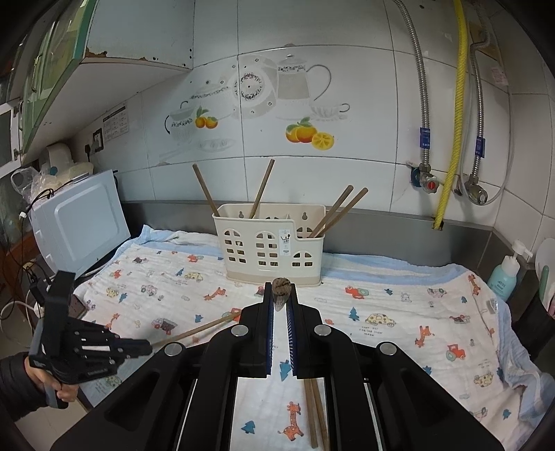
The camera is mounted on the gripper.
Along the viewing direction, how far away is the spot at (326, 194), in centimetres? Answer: 45.0 cm or so.
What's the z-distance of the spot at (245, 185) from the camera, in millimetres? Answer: I'd estimate 494 mm.
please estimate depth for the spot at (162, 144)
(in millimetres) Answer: Approximately 497 mm.
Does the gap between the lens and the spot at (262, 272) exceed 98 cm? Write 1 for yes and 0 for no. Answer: 0
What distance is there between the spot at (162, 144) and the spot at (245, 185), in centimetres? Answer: Around 27.9 cm, point to point.
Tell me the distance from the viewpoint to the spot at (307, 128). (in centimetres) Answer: It's about 39.2 cm away.
